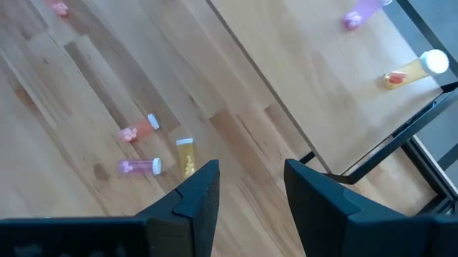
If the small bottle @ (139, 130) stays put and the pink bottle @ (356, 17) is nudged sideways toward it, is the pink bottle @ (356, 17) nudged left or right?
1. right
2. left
2. left
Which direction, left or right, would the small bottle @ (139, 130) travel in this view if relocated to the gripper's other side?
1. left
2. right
2. right
